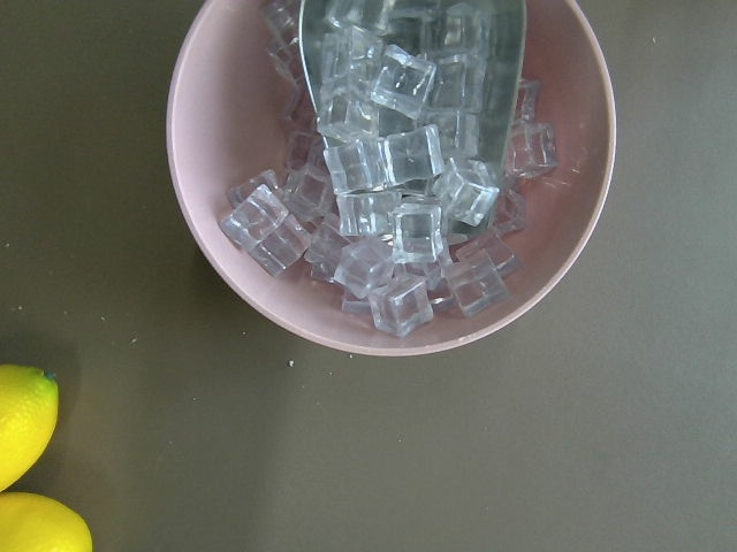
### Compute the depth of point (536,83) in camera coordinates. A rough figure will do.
Roughly 28 cm

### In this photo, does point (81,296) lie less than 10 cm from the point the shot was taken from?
Nope

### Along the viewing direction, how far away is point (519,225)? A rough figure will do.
Roughly 29 cm

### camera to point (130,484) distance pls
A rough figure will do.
Roughly 34 cm

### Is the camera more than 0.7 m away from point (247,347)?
Nope

